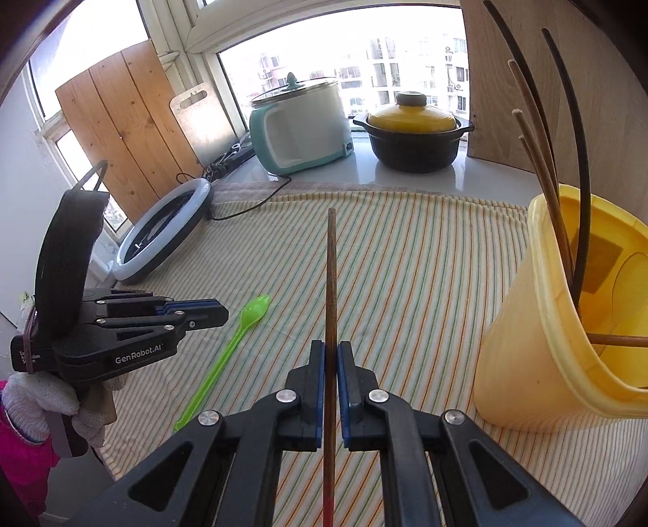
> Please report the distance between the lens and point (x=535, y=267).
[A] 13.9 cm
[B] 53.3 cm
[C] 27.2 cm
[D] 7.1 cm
D
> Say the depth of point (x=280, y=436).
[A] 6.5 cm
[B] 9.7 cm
A
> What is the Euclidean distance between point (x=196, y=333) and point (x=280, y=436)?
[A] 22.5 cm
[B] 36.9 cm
A
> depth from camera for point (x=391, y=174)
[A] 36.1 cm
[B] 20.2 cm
A
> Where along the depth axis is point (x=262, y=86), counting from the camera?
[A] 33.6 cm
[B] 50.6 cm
B
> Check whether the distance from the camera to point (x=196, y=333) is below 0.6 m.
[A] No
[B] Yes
B
